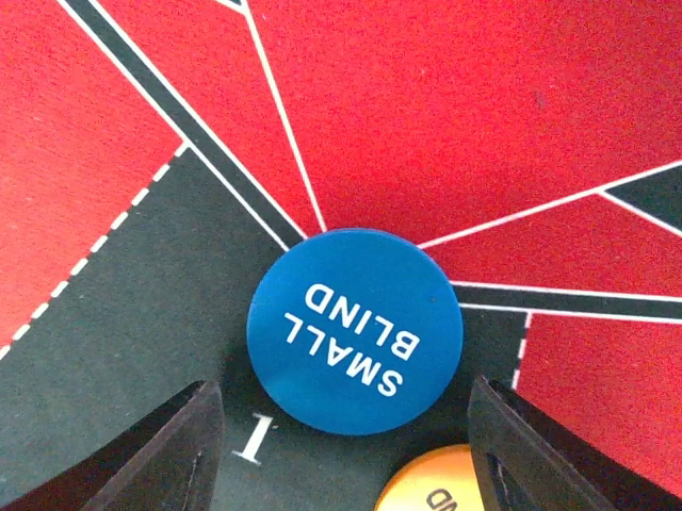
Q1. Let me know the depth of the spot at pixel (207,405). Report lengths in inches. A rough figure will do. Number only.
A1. 3

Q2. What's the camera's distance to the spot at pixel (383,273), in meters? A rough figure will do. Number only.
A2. 0.09

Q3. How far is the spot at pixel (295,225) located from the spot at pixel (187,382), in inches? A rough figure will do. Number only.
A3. 2

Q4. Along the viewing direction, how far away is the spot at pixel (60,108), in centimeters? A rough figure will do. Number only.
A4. 9

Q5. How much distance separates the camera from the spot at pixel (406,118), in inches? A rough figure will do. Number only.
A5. 4

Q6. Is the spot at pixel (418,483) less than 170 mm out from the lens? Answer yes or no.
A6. Yes

